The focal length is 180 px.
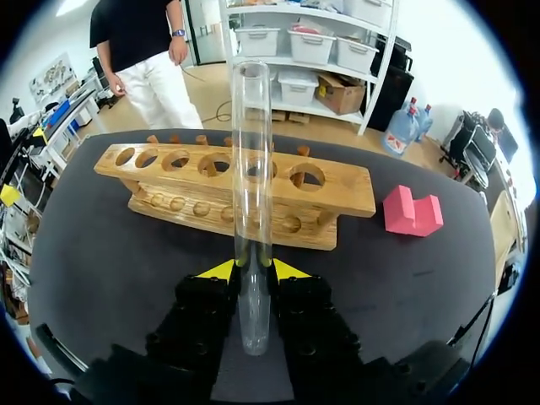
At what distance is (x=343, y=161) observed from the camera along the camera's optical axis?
0.219 metres

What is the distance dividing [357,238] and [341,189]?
0.102 metres

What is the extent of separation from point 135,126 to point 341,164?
7.606ft

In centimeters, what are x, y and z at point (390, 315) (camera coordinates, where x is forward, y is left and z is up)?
(11.8, -14.0, -12.7)

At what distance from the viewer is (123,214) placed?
7.30 inches

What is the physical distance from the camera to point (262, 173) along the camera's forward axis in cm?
8.9

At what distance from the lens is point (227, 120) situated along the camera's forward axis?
4.959 feet

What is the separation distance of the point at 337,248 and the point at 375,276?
0.056 meters

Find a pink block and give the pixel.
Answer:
(413,211)

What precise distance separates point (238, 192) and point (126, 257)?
6.91 inches

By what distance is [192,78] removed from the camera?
2215 mm

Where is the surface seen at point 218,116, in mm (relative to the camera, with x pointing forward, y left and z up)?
(1560, 391, 769)

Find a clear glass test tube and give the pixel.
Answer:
(251, 168)

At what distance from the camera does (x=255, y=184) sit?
0.089 meters

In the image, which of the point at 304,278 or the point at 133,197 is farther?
the point at 133,197

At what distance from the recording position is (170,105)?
29.83 inches

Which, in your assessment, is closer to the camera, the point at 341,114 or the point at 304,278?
the point at 304,278

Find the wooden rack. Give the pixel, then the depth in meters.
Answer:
(194,171), 0.108 meters

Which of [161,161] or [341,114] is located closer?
[161,161]

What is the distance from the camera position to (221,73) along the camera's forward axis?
2.184m
